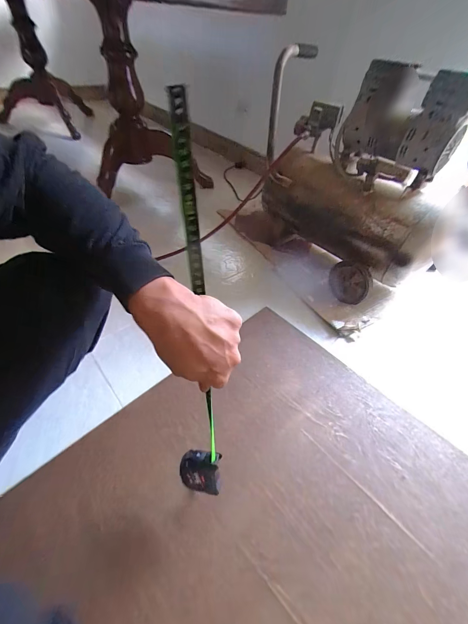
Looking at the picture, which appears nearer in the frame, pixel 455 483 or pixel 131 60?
pixel 455 483

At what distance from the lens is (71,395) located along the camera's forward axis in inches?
24.38

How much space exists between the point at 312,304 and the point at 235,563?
64.8cm

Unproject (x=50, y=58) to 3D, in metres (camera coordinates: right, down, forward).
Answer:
(-1.168, -1.618, 1.730)

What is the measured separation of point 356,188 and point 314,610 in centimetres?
92.9

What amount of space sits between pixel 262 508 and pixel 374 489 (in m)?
0.227

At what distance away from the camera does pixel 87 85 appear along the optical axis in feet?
5.419

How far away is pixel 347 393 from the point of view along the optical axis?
0.671 metres

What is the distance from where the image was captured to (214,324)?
0.942 ft

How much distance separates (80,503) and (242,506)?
0.290m

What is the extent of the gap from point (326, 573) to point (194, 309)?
50.2 centimetres

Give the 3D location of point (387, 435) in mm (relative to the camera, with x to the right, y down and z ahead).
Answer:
(346, 279, 608)

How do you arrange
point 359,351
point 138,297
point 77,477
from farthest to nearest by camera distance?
point 359,351 > point 77,477 > point 138,297

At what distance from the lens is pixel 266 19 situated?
101.1 cm

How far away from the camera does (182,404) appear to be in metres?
0.630

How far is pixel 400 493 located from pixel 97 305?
0.657 m

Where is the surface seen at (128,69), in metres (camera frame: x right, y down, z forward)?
(-0.394, -0.906, 1.015)

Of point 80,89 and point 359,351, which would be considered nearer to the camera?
point 359,351

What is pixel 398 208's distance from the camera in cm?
73.4

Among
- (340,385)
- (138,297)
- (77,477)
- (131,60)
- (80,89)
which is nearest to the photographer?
(138,297)

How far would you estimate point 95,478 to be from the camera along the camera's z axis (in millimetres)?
513

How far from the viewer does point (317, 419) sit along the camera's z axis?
621 millimetres

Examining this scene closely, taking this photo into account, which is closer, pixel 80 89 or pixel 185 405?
pixel 185 405
